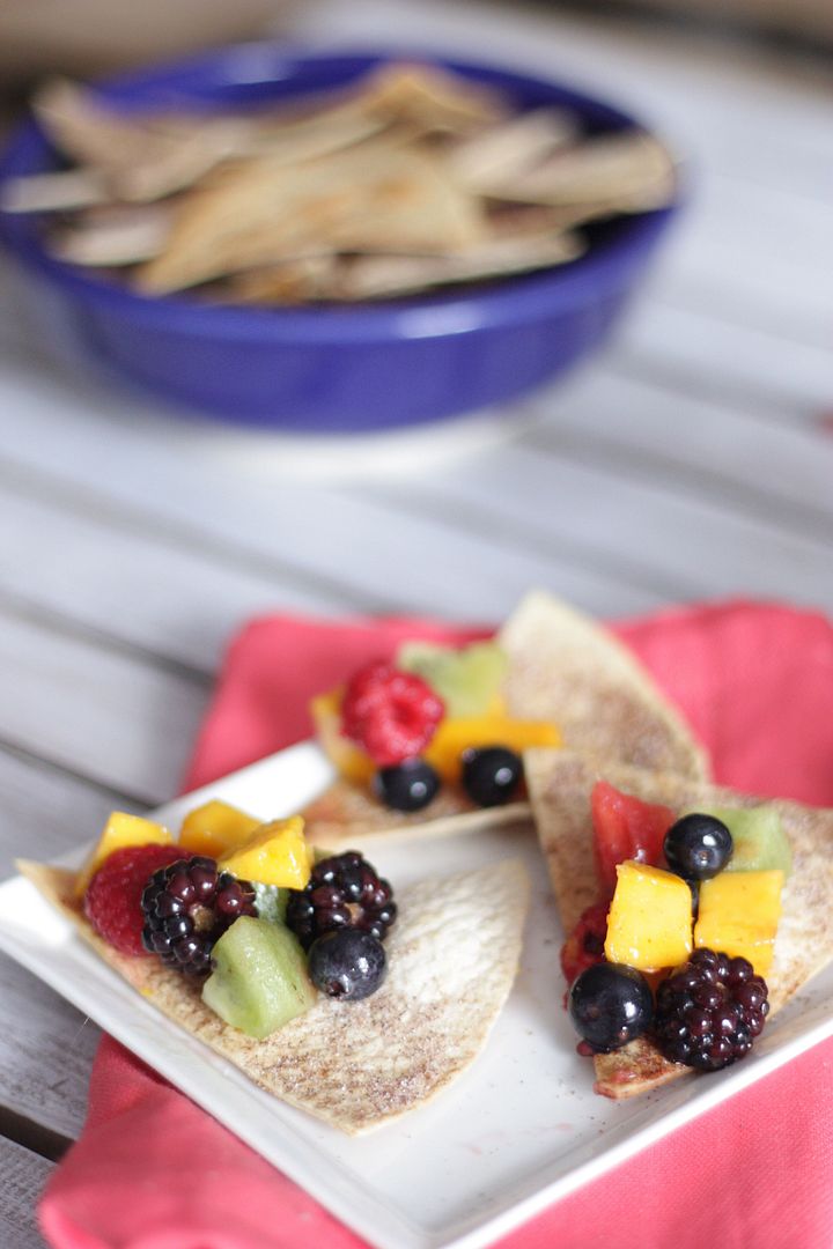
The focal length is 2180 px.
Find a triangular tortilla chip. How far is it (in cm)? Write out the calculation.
Location: (377, 1028)
Edges: (163, 1013), (508, 987)
Size in pixels = √((508 - 163)² + (1013 - 987)²) = 346 px
Real size ≈ 6.6 cm
Depth = focal length · real size / size in pixels = 2180 · 6.6 / 346 = 41.6 cm
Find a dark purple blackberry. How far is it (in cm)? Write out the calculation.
Location: (709, 1011)
Edges: (672, 1061), (747, 962)
Size in pixels = √((747 - 672)² + (1061 - 962)²) = 124 px
Real size ≈ 2.3 cm
Depth = focal length · real size / size in pixels = 2180 · 2.3 / 124 = 40.4 cm
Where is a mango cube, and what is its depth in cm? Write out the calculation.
Location: (484, 736)
Edges: (422, 751), (554, 726)
Size in pixels = √((554 - 422)² + (751 - 726)²) = 134 px
Real size ≈ 3.0 cm
Depth = focal length · real size / size in pixels = 2180 · 3.0 / 134 = 48.8 cm
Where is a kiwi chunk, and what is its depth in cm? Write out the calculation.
Location: (258, 977)
Edges: (251, 916), (263, 1036)
Size in pixels = √((263 - 251)² + (1036 - 916)²) = 121 px
Real size ≈ 2.3 cm
Depth = focal length · real size / size in pixels = 2180 · 2.3 / 121 = 41.4 cm
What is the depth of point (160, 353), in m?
0.582
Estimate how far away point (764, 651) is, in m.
0.522
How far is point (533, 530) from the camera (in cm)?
60.9
